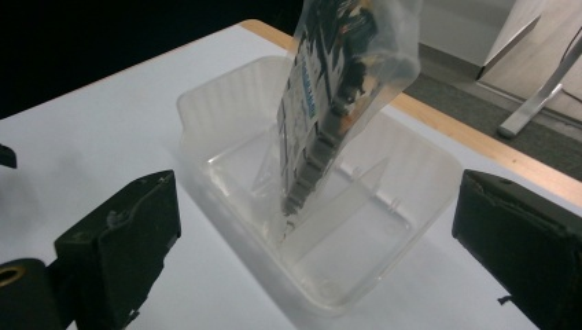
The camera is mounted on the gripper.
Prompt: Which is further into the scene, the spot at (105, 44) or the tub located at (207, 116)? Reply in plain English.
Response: Looking at the spot at (105, 44) and the tub located at (207, 116), the one further back is the spot at (105, 44).

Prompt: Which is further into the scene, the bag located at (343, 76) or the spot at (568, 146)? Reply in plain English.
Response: Looking at the bag located at (343, 76) and the spot at (568, 146), the one further back is the spot at (568, 146).

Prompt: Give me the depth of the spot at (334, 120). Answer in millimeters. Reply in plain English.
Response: From where the picture was taken, the spot at (334, 120) is about 172 millimeters away.

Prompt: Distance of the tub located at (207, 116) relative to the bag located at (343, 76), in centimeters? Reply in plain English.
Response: The tub located at (207, 116) lies at a distance from the bag located at (343, 76) of about 19.8 centimeters.

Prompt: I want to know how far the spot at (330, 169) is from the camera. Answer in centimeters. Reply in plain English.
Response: The estimated depth of the spot at (330, 169) from the camera is 20.8 centimeters.

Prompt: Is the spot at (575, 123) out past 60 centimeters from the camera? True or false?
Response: True.

